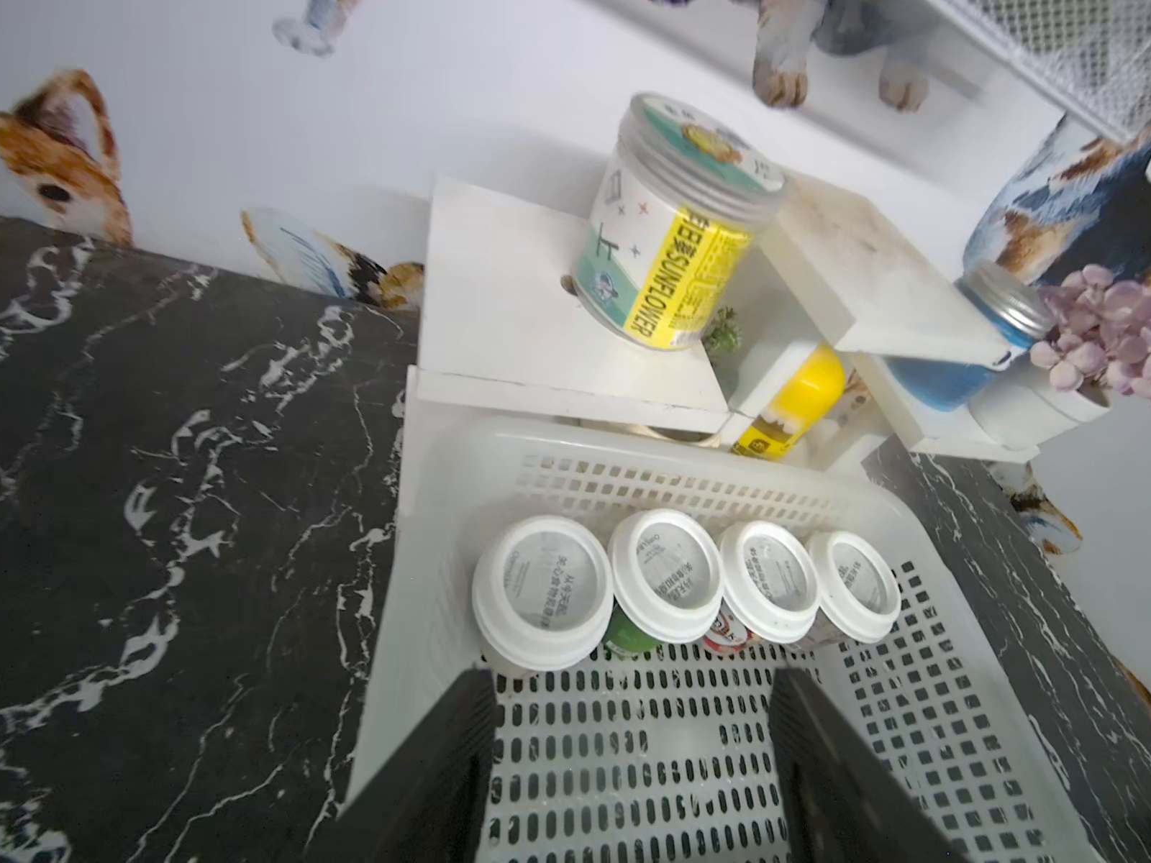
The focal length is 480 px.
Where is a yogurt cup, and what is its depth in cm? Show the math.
Pixel: (544, 585)
Edges: (472, 605), (612, 582)
Span in the image = sqrt((612 - 472)^2 + (605 - 582)^2) = 142 px
Actual span: about 6.7 cm
Distance = focal length * actual span / span in the image = 480 * 6.7 / 142 = 22.6 cm
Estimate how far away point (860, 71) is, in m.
0.355
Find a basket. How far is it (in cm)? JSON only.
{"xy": [635, 771], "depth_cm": 27.3}
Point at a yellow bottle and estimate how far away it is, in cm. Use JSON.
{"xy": [813, 390], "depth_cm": 37.8}
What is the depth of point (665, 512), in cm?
28.9
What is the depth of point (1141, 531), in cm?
58.1
